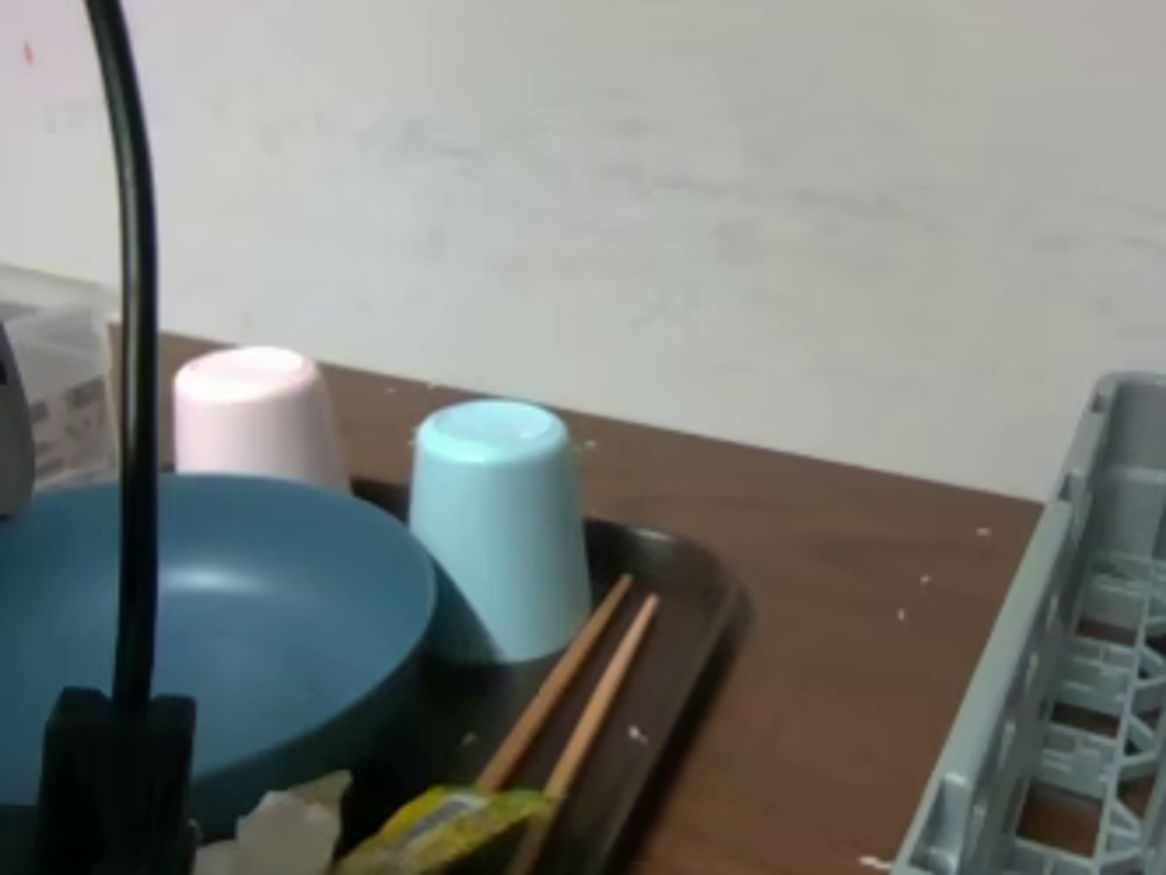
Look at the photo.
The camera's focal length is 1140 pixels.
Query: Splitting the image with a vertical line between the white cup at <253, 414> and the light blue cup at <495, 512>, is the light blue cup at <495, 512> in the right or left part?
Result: Right
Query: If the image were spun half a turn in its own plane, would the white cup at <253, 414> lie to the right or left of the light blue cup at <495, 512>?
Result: Right
